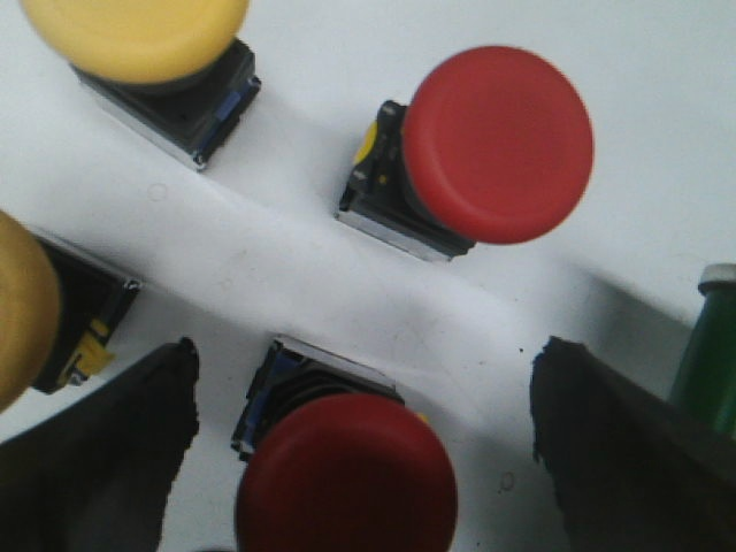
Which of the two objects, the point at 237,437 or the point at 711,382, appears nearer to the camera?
the point at 711,382

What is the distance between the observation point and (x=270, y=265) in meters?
0.17

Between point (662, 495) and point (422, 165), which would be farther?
point (422, 165)

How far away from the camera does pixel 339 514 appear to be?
9.5 cm

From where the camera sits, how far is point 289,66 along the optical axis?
17.6 centimetres

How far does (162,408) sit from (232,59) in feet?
0.26

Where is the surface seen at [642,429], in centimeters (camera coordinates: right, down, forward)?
(3.9, 2.5, 8.1)

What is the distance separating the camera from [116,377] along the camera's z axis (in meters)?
0.09

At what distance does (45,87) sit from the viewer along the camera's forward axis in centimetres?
16.0

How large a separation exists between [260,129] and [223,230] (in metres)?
0.03

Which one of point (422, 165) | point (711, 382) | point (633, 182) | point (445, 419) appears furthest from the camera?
point (633, 182)

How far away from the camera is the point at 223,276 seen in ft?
0.55

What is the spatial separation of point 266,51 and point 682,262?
0.522 ft

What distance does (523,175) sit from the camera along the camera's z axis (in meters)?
0.11

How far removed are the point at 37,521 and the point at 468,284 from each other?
140mm

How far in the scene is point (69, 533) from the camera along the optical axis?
7.1 cm

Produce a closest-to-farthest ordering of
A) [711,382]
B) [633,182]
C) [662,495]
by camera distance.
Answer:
1. [662,495]
2. [711,382]
3. [633,182]

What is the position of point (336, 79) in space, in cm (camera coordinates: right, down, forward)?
(-1.0, -5.4, 17.8)

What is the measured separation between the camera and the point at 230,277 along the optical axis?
167 mm

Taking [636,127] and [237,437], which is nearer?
[237,437]

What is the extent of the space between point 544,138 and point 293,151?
0.09 metres

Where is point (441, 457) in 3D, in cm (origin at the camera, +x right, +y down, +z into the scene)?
(1.3, 3.6, 10.0)

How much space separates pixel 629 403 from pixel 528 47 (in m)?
0.14
